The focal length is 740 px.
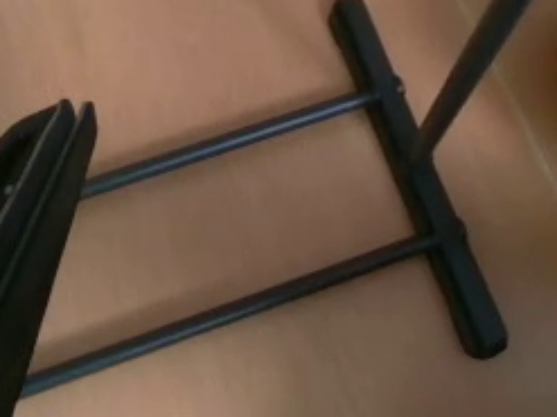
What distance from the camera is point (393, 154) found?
0.77 metres

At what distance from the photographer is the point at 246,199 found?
2.525 ft

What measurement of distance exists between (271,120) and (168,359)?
259mm

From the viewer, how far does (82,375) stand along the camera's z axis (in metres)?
0.71

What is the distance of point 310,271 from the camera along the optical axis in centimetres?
75.0

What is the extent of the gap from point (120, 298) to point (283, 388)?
180 mm

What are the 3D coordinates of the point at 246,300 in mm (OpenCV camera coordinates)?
(-31, 87, 727)

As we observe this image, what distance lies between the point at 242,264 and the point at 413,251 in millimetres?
170

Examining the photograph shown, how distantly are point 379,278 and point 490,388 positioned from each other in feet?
0.49

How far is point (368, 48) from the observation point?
0.79 m

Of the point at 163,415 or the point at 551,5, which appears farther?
the point at 551,5

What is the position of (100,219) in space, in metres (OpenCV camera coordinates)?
(-0.180, 0.010, 0.763)

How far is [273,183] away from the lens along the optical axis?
0.78 meters

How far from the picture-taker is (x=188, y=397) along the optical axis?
71.8 cm

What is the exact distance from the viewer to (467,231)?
0.76 m

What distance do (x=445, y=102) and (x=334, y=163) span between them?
0.659 ft

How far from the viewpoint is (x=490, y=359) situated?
731mm

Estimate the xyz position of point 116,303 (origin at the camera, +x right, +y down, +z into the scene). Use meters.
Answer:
(-0.158, 0.091, 0.740)

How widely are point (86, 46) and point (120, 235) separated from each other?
22.0 centimetres
